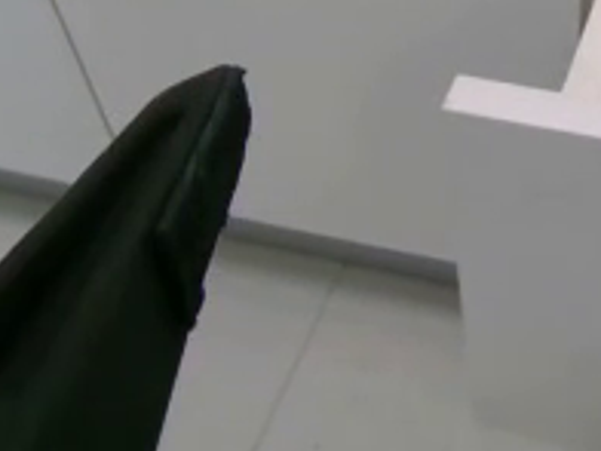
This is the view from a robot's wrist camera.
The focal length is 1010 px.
Not the pixel distance, the real one: how far is the surface at (x=525, y=289) from the surface at (x=62, y=4)?
488 mm
How far from the surface at (x=424, y=10) is the surface at (x=584, y=176)?
327 mm
Let me check the distance from the surface at (x=93, y=65) to the surface at (x=495, y=388).
469 mm
